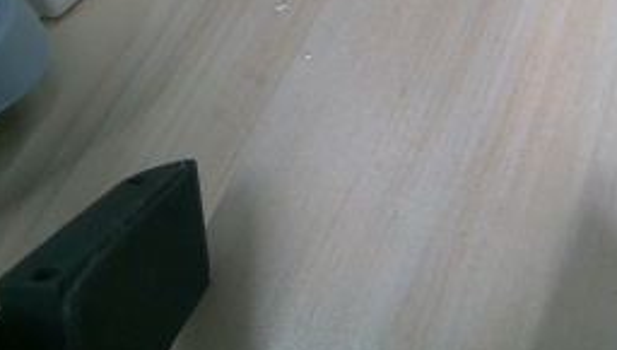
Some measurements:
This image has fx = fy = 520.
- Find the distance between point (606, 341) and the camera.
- 87 millimeters
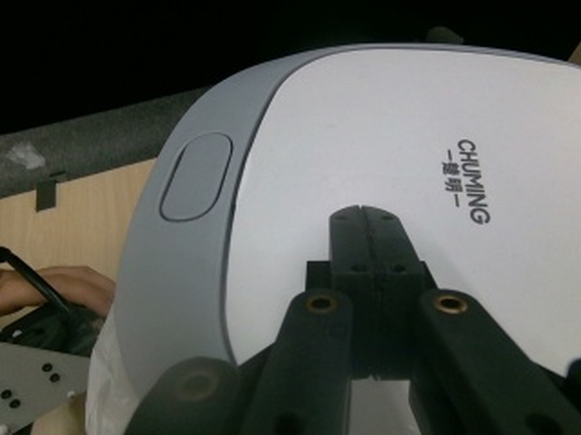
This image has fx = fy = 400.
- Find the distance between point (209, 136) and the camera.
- 151 millimeters
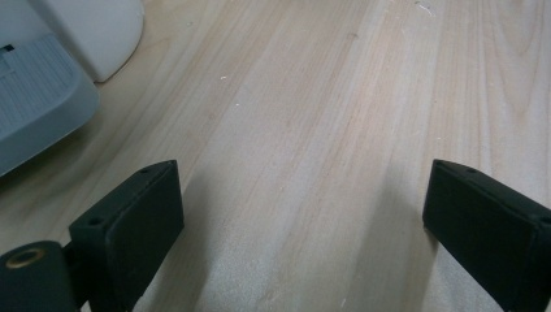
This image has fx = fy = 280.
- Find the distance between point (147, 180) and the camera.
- 72 millimeters
